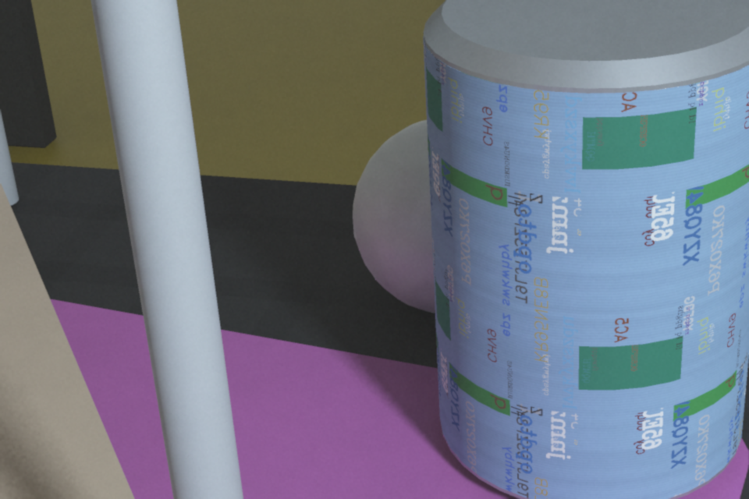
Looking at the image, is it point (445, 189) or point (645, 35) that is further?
point (445, 189)

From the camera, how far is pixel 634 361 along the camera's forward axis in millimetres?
281

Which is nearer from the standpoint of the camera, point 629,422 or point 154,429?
point 629,422

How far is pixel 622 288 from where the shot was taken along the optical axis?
0.27 m

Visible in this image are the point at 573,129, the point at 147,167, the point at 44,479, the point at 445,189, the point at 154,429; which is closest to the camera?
the point at 147,167

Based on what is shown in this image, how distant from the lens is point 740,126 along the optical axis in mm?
265

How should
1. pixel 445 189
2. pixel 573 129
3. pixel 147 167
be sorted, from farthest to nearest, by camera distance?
pixel 445 189 → pixel 573 129 → pixel 147 167

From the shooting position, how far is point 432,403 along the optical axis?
34.8 cm

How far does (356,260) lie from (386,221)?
0.06 meters

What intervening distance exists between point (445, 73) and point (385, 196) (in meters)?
0.09

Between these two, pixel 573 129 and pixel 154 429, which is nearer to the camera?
pixel 573 129

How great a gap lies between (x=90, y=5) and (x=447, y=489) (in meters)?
2.64

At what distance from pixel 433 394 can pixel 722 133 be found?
120mm

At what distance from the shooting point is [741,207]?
0.907 ft

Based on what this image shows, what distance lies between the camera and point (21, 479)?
0.32 meters

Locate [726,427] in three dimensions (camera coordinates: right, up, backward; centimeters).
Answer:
(8.0, -4.1, -30.4)

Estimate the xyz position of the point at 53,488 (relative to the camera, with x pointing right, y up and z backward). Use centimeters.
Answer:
(-7.5, -5.6, -31.1)

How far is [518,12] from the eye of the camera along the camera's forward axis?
0.924 ft

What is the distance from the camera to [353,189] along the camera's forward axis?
18.39 inches

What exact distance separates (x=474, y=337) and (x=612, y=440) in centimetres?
3.7

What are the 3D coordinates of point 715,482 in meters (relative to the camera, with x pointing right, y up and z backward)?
(0.080, -0.055, -0.313)

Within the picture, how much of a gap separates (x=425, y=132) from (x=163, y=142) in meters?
0.20

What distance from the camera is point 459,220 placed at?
284 millimetres
